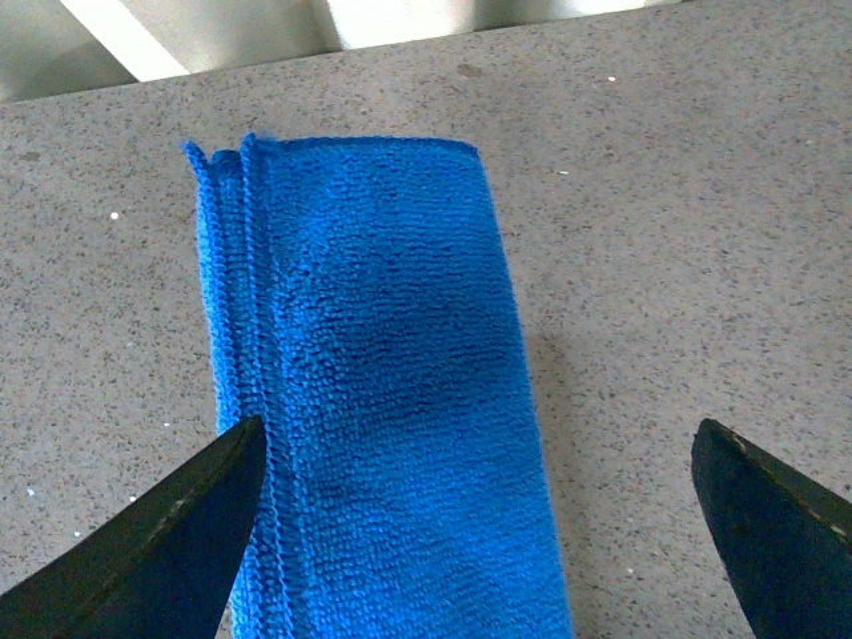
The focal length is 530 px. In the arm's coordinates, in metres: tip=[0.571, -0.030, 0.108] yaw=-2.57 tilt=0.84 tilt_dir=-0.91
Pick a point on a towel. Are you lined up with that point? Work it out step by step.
Towel: at (380, 401)
Where the gripper would land, going straight down: (471, 456)
Error right in the picture ≈ -0.023 m
Error up in the picture ≈ 0.012 m
Picture right, in the arm's axes = (cos(yaw), sin(yaw)) = (cos(-2.57), sin(-2.57)) = (-0.841, -0.541)
Picture up, in the arm's axes = (-sin(yaw), cos(yaw)) = (0.541, -0.841)
Move = error right × picture right + error up × picture up = -0.023 × (-0.841, -0.541) + 0.012 × (0.541, -0.841) = (0.026, 0.002) m
Target = tip + move = (0.571, -0.030) + (0.026, 0.002) = (0.597, -0.028) m
Distance to move = √(0.026² + 0.002²) = 0.026 m
Lined up (within 0.02 m)? 0.026 ≥ 0.02, so no
